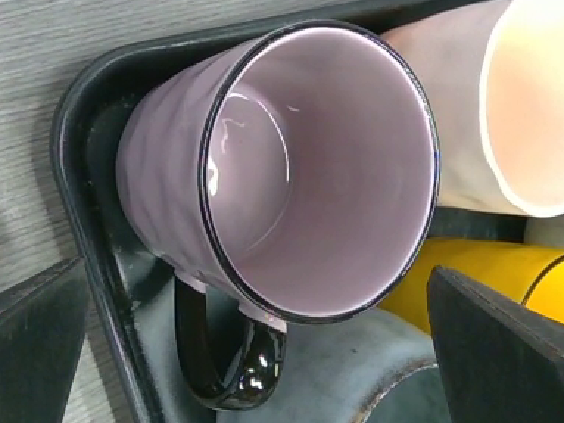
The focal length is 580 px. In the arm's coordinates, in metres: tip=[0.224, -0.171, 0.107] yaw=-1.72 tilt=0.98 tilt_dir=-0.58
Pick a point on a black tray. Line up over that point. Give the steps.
Black tray: pixel (133, 285)
Spot straight below the gripper: (229, 267)
Error right in the picture ~ -0.001 m
Error up in the picture ~ -0.016 m
Picture right, in the arm's axes = (cos(yaw), sin(yaw)) = (cos(-1.72), sin(-1.72)) = (-0.149, -0.989)
Picture up, in the arm's axes = (-sin(yaw), cos(yaw)) = (0.989, -0.149)
Move = error right * picture right + error up * picture up = -0.001 * (-0.149, -0.989) + (-0.016) * (0.989, -0.149) = (-0.016, 0.003) m
New position = tip + move = (0.224, -0.171) + (-0.016, 0.003) = (0.208, -0.168) m
Length of the move = sqrt((-0.016)**2 + 0.003**2) = 0.016 m
Lined up already (within 0.02 m)? 0.016 < 0.02, so yes
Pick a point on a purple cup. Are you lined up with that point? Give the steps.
Purple cup: pixel (280, 164)
Spot straight below the gripper: (229, 267)
Error right in the picture ~ 0.063 m
Error up in the picture ~ 0.034 m
Picture right, in the arm's axes = (cos(yaw), sin(yaw)) = (cos(-1.72), sin(-1.72)) = (-0.149, -0.989)
Picture up, in the arm's axes = (-sin(yaw), cos(yaw)) = (0.989, -0.149)
Move = error right * picture right + error up * picture up = 0.063 * (-0.149, -0.989) + 0.034 * (0.989, -0.149) = (0.024, -0.067) m
New position = tip + move = (0.224, -0.171) + (0.024, -0.067) = (0.248, -0.238) m
Length of the move = sqrt(0.024**2 + (-0.067)**2) = 0.071 m
Lined up (within 0.02 m)? 0.071 >= 0.02, so no
